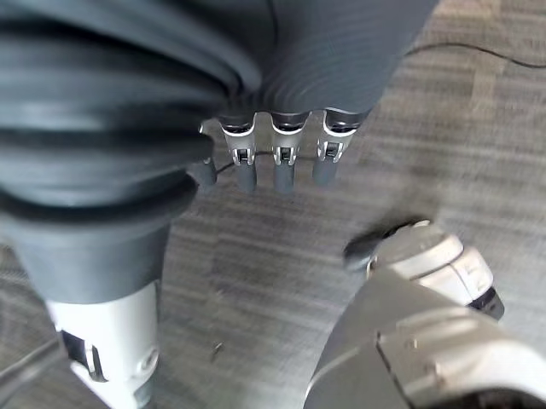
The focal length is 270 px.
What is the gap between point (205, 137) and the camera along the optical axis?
0.07 m

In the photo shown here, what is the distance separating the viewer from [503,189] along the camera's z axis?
0.54 m

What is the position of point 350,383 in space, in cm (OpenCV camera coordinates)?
(5.8, 10.7, 17.5)

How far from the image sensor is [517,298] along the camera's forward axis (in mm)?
538

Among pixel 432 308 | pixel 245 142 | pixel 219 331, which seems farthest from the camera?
pixel 219 331

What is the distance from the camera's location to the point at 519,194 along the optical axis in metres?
0.53

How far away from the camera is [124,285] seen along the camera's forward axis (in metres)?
0.06

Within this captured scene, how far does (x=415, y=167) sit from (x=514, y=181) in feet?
0.59

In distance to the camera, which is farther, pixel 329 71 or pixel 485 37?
pixel 485 37

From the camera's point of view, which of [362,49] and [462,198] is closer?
[362,49]

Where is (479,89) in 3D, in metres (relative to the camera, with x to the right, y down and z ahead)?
(0.441, -0.262, 0.537)

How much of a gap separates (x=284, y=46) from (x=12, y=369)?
0.57 m

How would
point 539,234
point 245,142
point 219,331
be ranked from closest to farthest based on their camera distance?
point 245,142
point 539,234
point 219,331

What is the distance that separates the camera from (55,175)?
0.04 metres

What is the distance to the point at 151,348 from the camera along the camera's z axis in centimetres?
7.2

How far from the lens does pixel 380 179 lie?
0.59m

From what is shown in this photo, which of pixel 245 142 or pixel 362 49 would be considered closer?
pixel 362 49

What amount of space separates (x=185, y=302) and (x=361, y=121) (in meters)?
0.69

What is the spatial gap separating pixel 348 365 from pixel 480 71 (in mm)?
653

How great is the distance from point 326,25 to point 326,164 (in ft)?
0.42

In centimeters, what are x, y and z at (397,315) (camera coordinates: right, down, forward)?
(10.9, 7.7, 21.3)

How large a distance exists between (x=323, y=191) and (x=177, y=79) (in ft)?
1.94

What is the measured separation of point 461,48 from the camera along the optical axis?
0.54m
